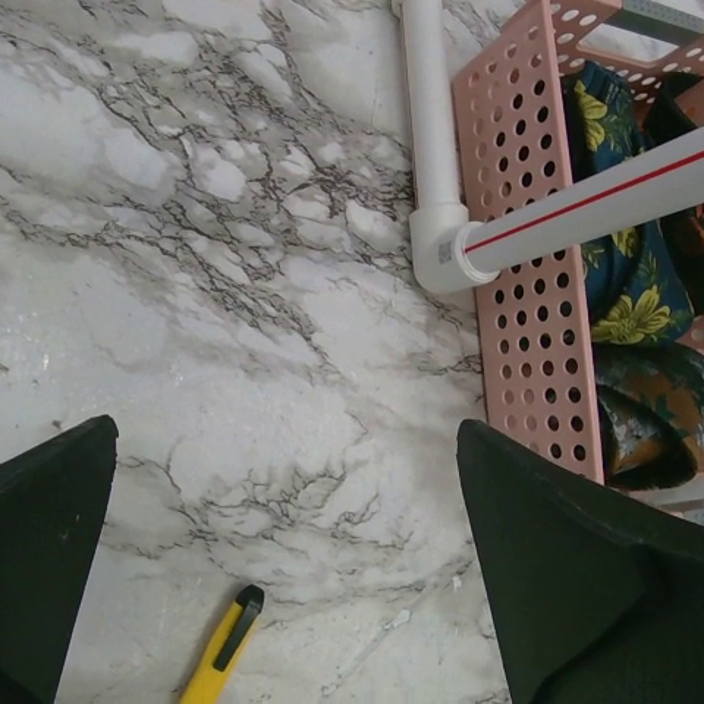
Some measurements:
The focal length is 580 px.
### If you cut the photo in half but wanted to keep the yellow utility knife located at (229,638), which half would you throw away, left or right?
right

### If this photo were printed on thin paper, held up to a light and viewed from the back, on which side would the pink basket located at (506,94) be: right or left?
left

